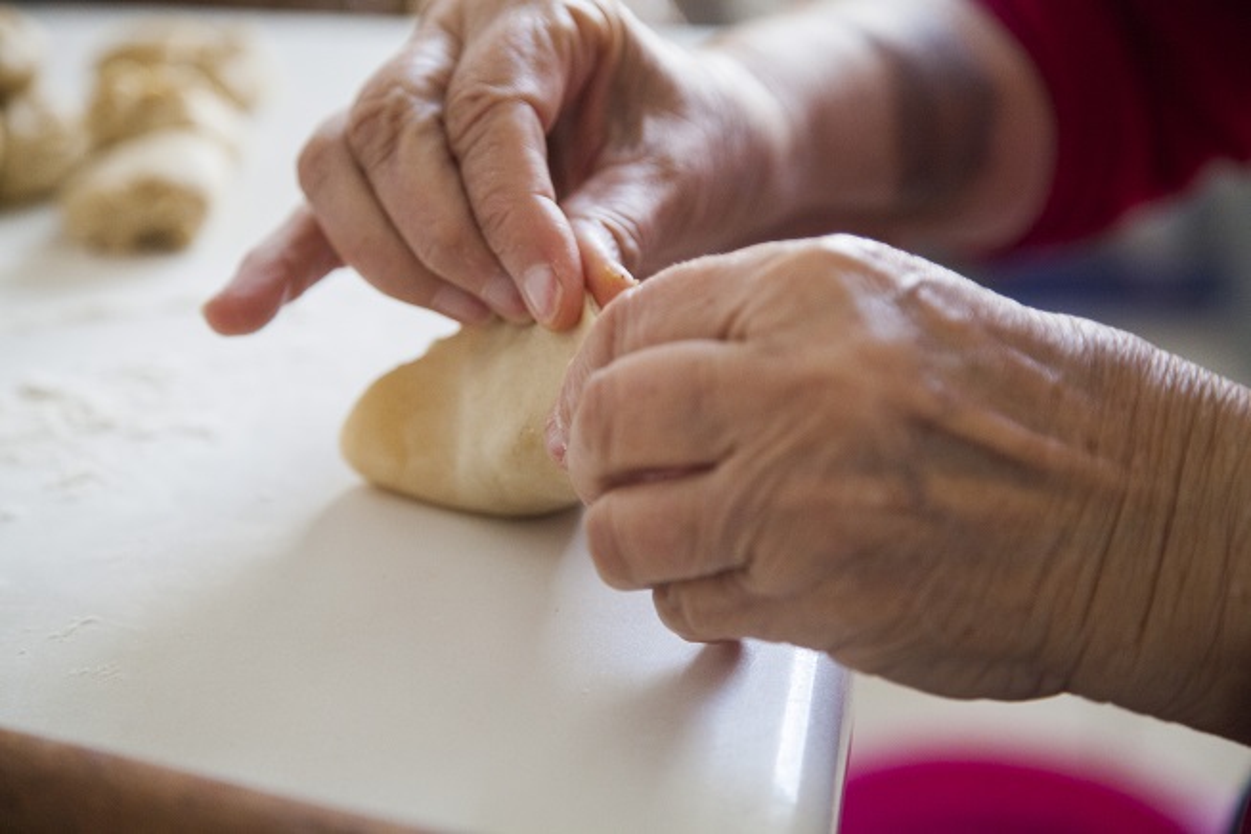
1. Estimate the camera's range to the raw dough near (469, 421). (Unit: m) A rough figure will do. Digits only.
0.47
